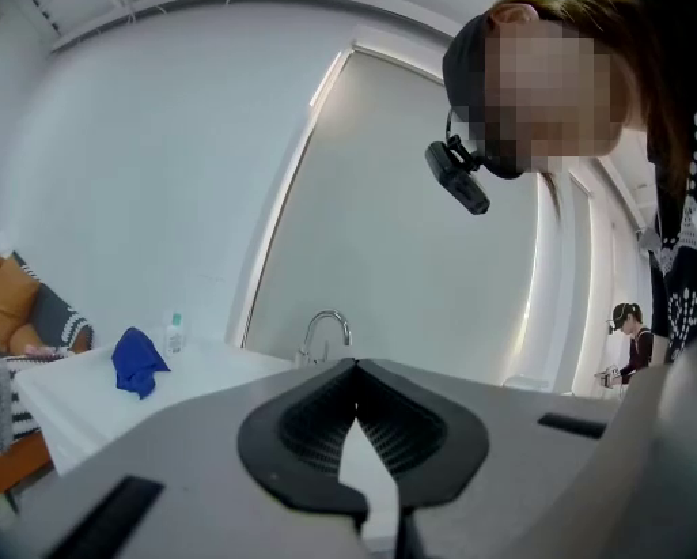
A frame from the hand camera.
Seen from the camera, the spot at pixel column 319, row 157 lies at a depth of 84 cm.
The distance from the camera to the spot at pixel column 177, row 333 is 49 cm.
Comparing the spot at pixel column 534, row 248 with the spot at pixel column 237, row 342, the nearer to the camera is the spot at pixel column 237, row 342.
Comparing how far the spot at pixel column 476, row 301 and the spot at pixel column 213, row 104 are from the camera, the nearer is the spot at pixel column 213, row 104.
